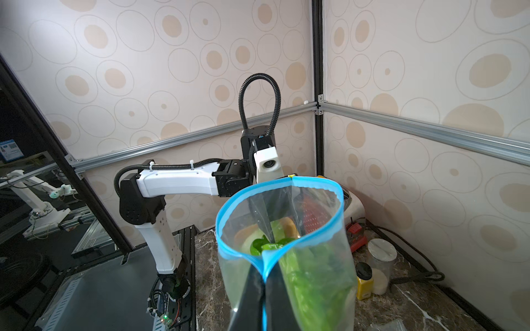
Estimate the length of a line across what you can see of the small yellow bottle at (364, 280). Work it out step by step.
Actual size: about 10.7 cm
Edge pixels: (364, 262), (365, 298)
Size in the image = sqrt((365 - 364)^2 + (298 - 262)^2) = 36 px
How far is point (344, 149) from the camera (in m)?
0.844
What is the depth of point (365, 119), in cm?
65.1
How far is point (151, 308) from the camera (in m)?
0.611
